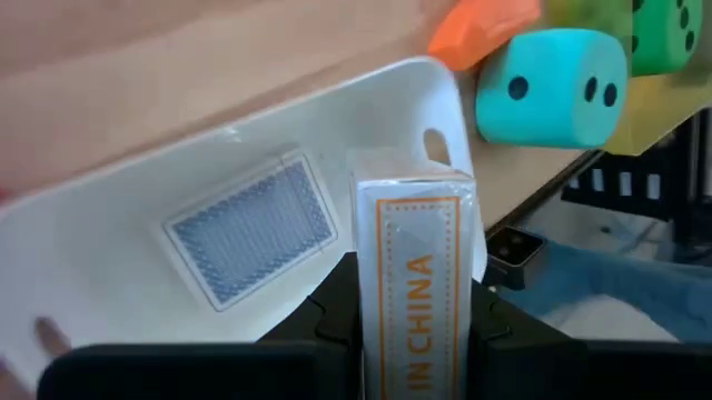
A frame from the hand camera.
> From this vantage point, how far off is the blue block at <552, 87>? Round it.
10 in
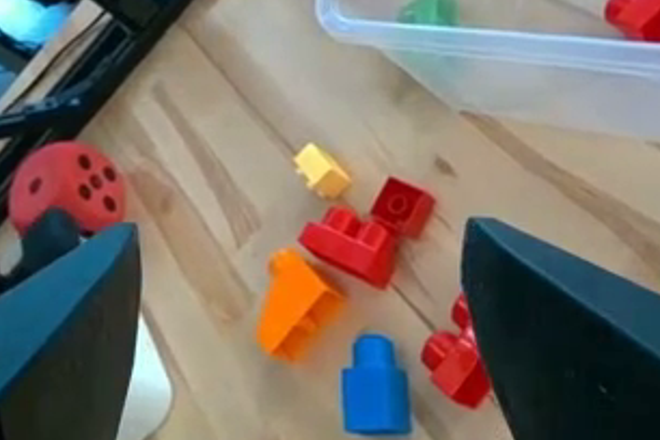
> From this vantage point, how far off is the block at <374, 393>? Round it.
17 in
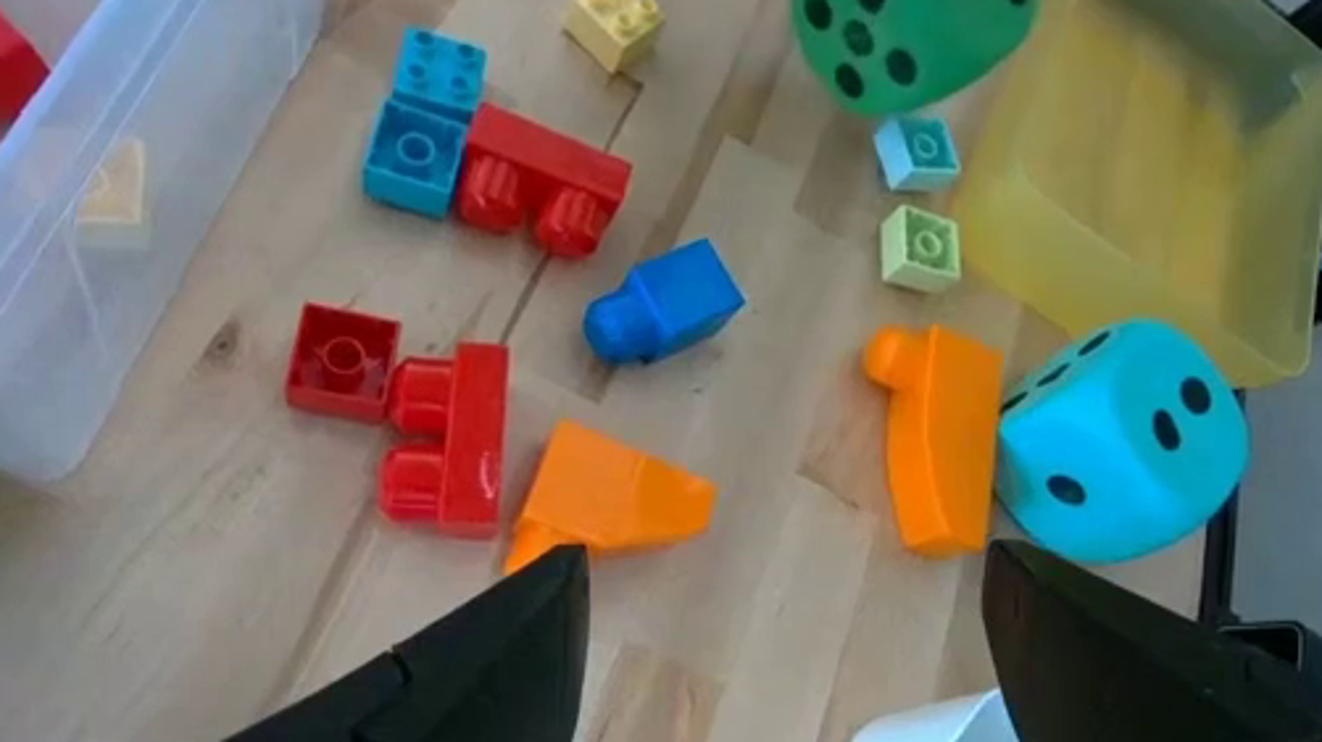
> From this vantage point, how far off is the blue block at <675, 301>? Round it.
13 in
